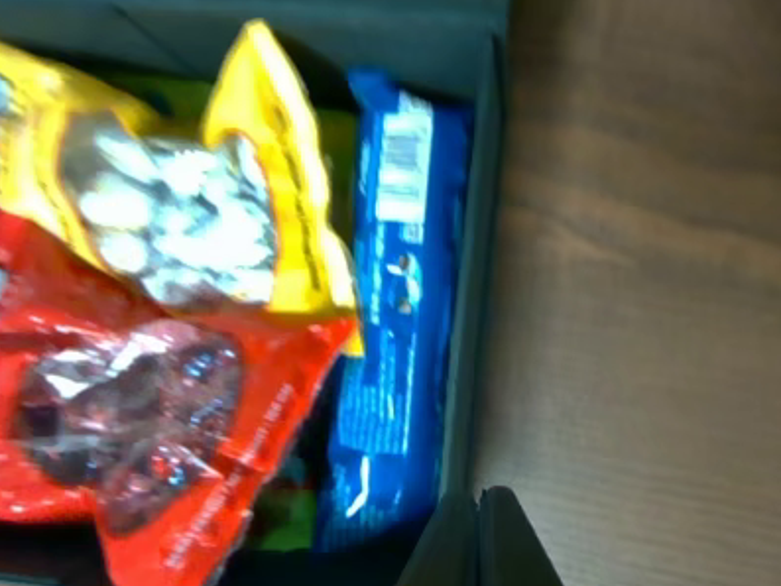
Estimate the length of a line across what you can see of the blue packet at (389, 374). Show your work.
Actual size ≈ 15.5 cm
Opposite edges: (378, 534), (410, 94)
Size in the image = √((410 − 378)² + (534 − 94)²) = 441 px
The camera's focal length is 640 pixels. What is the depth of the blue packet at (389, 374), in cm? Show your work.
Depth = focal length × actual size ÷ size in the image = 640 × 15.5 ÷ 441 = 22.5 cm
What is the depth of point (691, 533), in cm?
25.9
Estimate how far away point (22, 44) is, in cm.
22.5
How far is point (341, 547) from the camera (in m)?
0.227
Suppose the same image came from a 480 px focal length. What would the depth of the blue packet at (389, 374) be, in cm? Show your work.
Depth = focal length × actual size ÷ size in the image = 480 × 15.5 ÷ 441 = 16.9 cm
